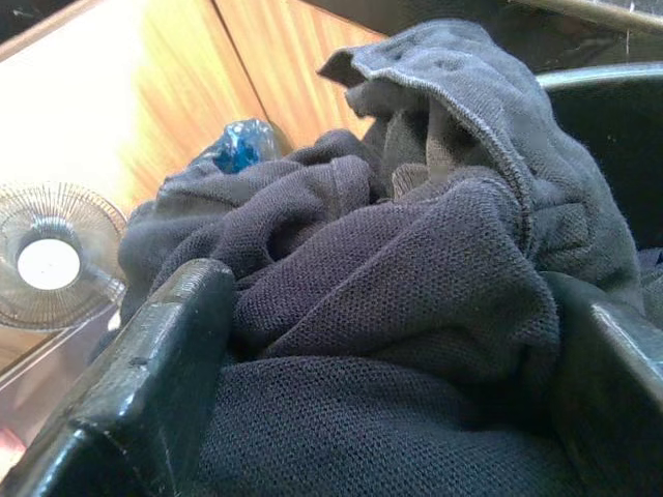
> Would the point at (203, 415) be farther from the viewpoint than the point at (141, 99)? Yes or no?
No
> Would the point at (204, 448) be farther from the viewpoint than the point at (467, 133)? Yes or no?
No
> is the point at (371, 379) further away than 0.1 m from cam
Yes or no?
No
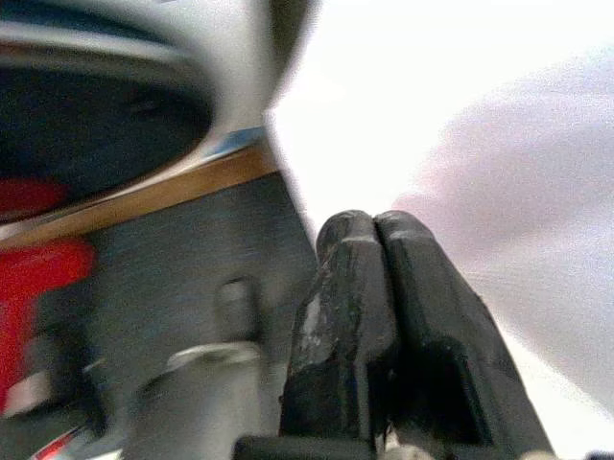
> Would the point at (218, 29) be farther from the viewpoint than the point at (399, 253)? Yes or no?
Yes
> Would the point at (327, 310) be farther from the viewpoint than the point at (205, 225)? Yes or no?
No
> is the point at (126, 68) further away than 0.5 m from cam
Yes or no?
No
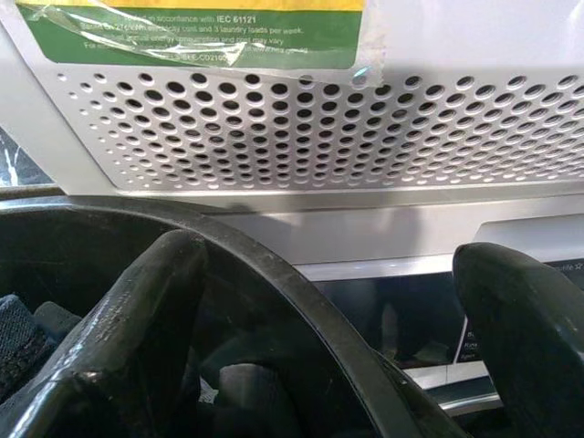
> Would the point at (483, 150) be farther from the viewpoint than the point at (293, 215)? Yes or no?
No
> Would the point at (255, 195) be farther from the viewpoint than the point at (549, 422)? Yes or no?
Yes
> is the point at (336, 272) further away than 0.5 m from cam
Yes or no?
No
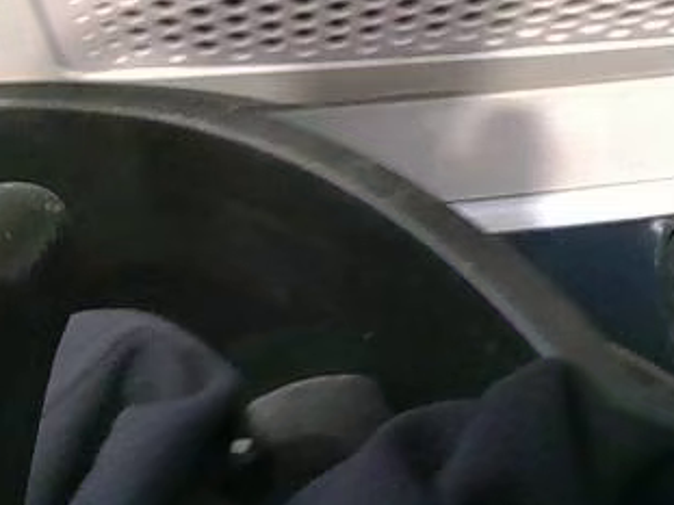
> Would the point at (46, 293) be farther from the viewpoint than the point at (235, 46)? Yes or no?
No
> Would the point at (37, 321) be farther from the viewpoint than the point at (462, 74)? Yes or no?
No
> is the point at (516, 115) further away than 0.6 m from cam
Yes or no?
No
